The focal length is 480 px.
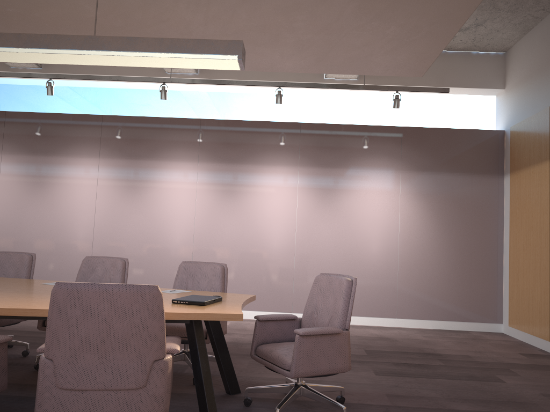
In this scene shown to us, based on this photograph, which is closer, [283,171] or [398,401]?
[398,401]

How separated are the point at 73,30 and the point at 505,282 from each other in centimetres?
649

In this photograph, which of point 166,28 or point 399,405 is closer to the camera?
point 399,405

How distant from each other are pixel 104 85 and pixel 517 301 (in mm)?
7122

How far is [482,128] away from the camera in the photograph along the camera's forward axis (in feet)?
25.0

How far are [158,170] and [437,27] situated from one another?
4682 mm

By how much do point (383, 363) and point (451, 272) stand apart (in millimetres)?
2835

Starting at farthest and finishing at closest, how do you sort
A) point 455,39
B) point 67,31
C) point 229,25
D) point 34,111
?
point 34,111, point 455,39, point 67,31, point 229,25

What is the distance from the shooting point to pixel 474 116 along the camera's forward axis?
25.0ft

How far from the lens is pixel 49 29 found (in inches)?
179

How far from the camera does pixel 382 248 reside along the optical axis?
7180 millimetres

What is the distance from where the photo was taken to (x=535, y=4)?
19.3 ft

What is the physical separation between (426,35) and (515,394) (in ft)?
10.5

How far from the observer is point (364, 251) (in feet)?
23.6

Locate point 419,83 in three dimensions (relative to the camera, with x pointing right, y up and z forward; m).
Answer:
(2.23, 1.89, 7.37)

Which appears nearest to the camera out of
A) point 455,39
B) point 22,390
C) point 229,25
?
point 22,390

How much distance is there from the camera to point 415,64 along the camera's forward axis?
4974 mm

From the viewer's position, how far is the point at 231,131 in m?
7.40

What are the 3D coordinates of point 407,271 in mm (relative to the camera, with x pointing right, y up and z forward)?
(1985, -979, 7142)

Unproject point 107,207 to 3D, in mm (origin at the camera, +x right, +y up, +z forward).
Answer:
(-2595, -29, 7365)

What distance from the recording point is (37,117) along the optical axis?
7516mm

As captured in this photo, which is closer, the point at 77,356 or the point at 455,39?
the point at 77,356

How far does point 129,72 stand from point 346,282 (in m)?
5.69
